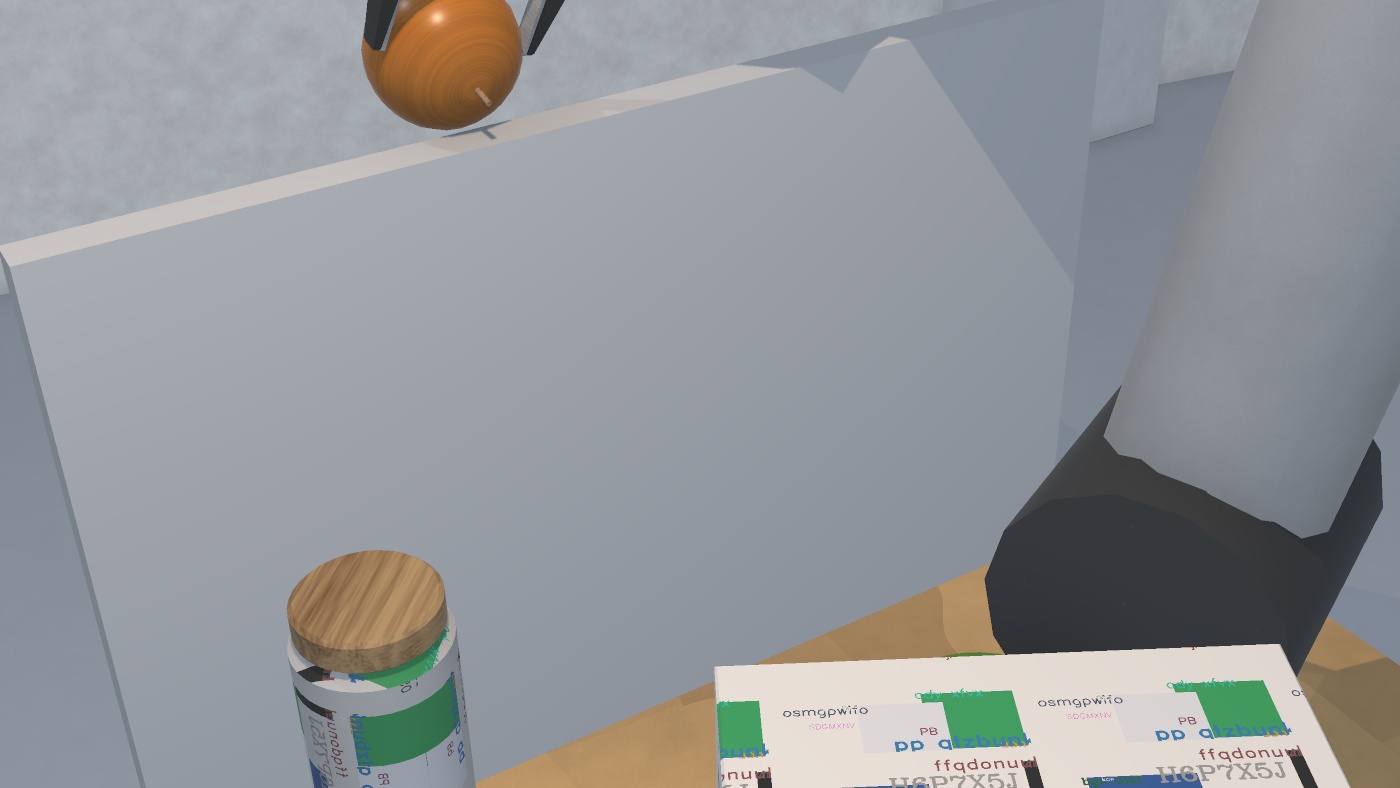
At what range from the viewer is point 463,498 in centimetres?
79.5

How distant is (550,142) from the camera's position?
0.733m

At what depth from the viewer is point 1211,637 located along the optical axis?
0.577 meters

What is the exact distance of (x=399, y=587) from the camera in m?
0.642

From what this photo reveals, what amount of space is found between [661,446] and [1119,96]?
9.253 feet

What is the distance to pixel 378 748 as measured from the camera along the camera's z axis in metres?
0.638

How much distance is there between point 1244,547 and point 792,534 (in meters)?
0.386

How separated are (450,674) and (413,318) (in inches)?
6.56

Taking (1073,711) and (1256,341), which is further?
(1256,341)

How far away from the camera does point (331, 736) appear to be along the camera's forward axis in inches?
25.13

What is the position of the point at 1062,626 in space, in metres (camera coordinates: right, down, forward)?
(0.128, 0.082, 0.610)

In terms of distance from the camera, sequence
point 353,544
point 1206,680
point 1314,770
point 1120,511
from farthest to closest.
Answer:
1. point 353,544
2. point 1120,511
3. point 1206,680
4. point 1314,770

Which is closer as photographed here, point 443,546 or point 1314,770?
point 1314,770

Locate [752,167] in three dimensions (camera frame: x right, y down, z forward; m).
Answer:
(0.024, -0.105, 0.797)

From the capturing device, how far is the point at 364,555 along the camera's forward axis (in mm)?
659

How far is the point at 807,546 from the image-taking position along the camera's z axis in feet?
3.068

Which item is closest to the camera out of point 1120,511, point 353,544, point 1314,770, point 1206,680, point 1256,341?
point 1314,770

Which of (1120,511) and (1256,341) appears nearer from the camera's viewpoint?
(1256,341)

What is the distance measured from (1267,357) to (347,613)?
0.332 metres

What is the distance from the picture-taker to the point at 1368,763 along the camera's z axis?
758 mm

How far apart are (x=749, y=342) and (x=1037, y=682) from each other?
39.5 centimetres

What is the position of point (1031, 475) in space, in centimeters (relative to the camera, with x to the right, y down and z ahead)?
(19.4, 4.8, 101.1)

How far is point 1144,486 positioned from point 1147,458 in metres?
0.014
